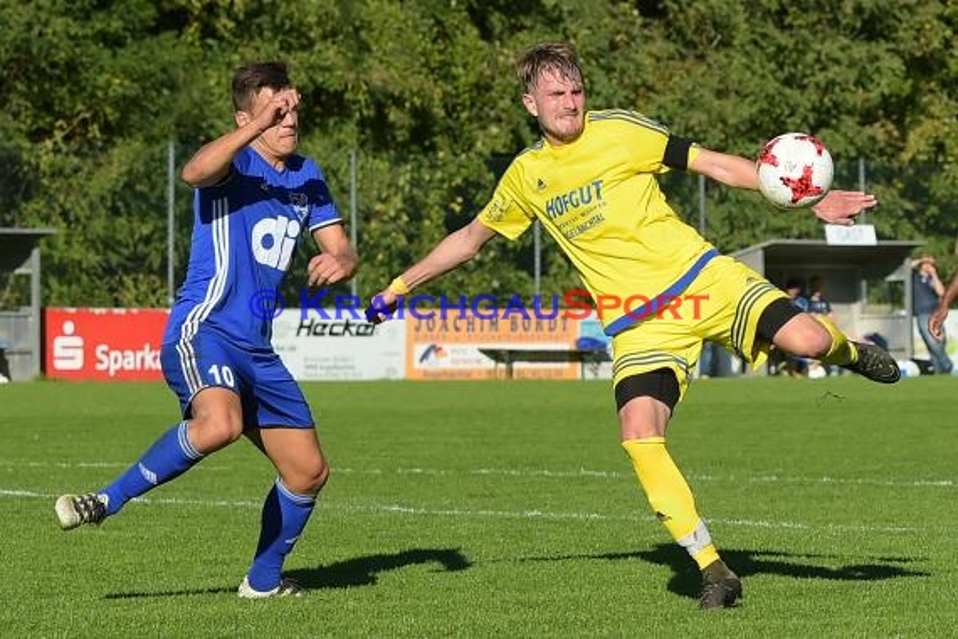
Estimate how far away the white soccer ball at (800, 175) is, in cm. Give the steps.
Endpoints: (757, 170), (834, 170)
Actual size: about 30.3 cm
Size in pixels = 834 - 757 = 77 px
Focal length: about 4080 px
Distance from the camera = focal length * actual size / size in pixels = 4080 * 30.3 / 77 = 1605.5 cm
